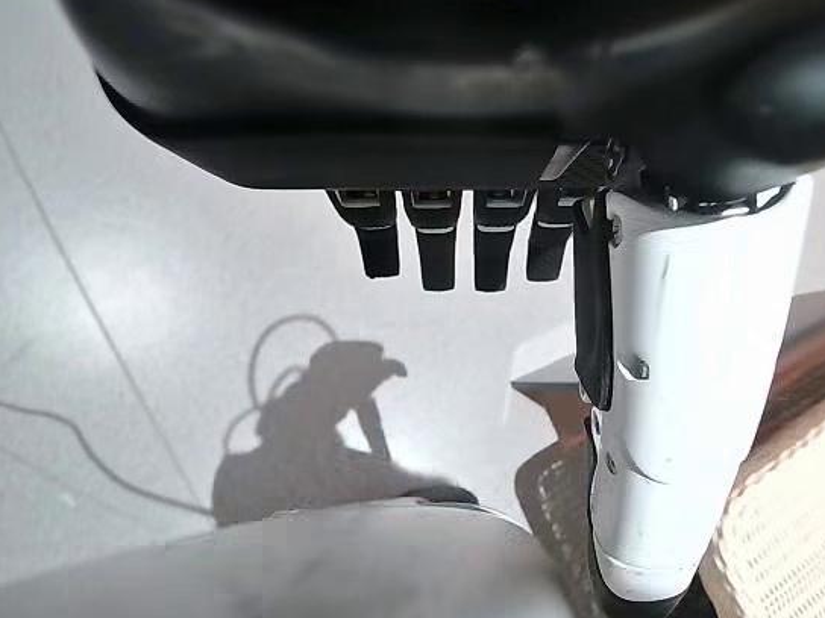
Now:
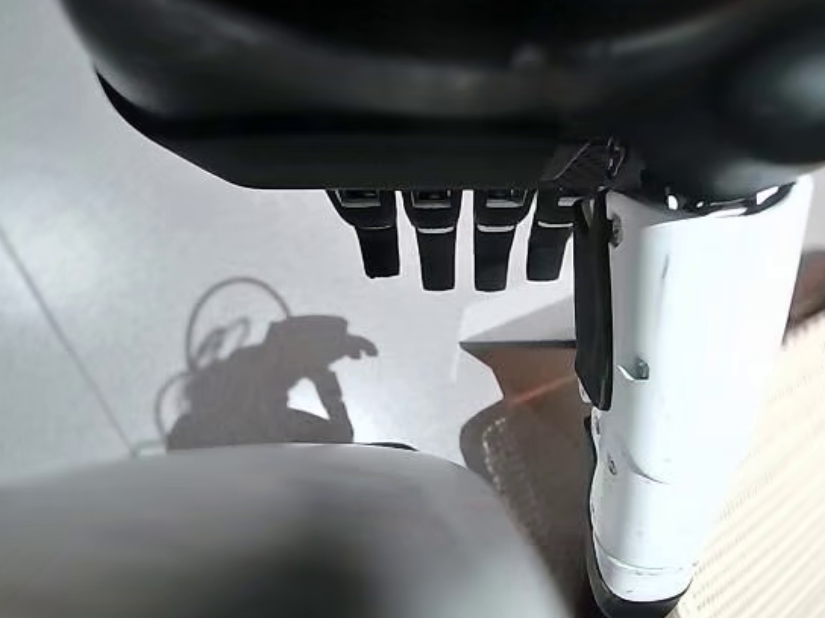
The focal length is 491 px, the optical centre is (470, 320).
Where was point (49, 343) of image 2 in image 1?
[123, 393]
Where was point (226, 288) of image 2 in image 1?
[286, 335]
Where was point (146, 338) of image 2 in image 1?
[211, 386]
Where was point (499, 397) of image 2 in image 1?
[554, 439]
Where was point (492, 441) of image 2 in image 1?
[548, 486]
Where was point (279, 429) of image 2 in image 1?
[335, 476]
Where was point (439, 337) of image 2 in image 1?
[490, 377]
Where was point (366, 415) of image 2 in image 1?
[419, 460]
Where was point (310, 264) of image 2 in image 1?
[364, 309]
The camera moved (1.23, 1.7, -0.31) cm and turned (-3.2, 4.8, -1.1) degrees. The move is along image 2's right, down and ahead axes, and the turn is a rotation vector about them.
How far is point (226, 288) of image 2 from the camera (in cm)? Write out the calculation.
In image 1: (286, 335)
Lens distortion: small
With the camera's turn undone = (286, 335) rotated by (3.2, -4.8, 1.1) degrees = (237, 304)
Parallax in y = 304 - 288 = 16 px
Pixels from centre = 304 - 320 = -16 px
Depth = (focal length · move down - pixels from centre · move ahead) / parallax = (491 · 1.7 - (-16) · (-0.31)) / 16 = (834.7 - 4.96) / 16 = 829.74 / 16 = 51.9 cm
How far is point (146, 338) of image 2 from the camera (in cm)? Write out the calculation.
In image 1: (211, 386)
Lens distortion: small
With the camera's turn undone = (211, 386) rotated by (3.2, -4.8, 1.1) degrees = (157, 355)
Parallax in y = 355 - 338 = 17 px
Pixels from centre = 355 - 320 = 35 px
Depth = (focal length · move down - pixels from centre · move ahead) / parallax = (491 · 1.7 - 35 · (-0.31)) / 17 = (834.7 - (-10.85)) / 17 = 845.55 / 17 = 49.7 cm
